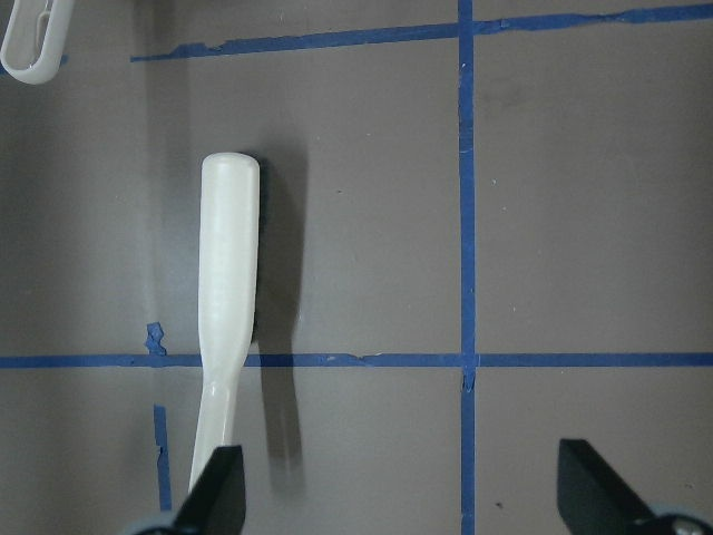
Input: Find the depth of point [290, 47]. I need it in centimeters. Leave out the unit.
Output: 38
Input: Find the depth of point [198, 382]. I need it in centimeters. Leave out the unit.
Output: 41
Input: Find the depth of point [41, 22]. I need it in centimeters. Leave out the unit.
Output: 32
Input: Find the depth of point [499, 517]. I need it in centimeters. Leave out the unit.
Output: 40
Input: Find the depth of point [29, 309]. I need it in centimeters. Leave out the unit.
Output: 42
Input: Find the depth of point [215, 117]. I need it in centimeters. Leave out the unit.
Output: 39
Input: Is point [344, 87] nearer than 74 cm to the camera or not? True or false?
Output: True.
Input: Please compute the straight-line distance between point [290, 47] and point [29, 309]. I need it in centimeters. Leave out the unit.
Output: 30
